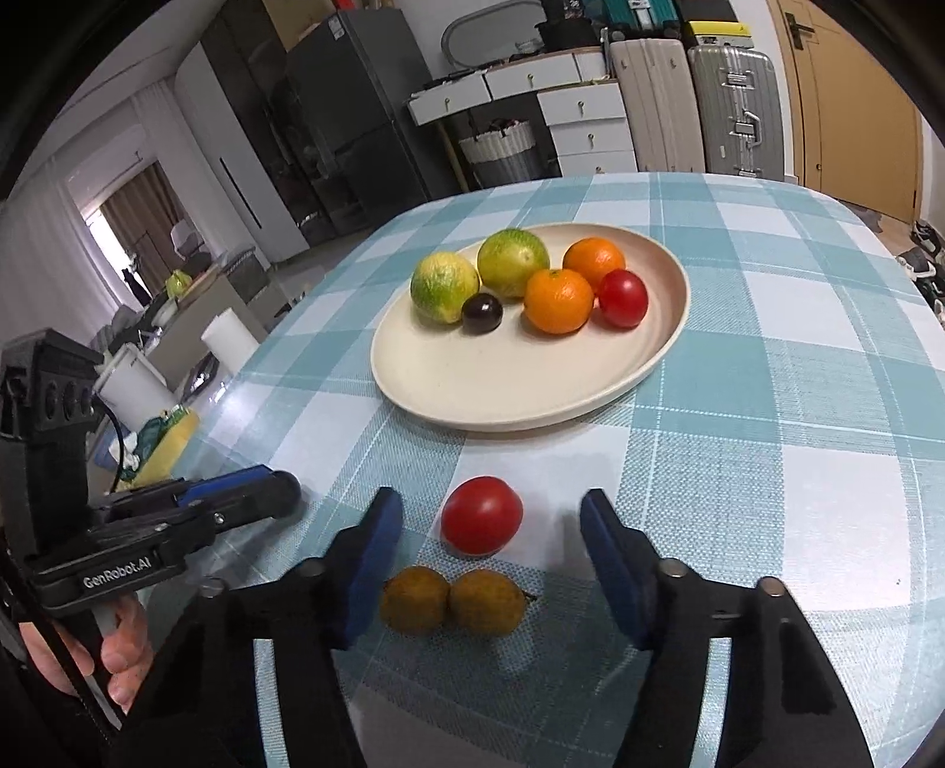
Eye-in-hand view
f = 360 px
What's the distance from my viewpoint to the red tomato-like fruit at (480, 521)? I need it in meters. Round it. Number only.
0.13
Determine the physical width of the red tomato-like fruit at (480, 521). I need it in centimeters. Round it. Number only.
3
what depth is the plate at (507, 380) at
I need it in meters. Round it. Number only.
0.20
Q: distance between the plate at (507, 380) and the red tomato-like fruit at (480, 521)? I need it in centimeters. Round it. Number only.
9
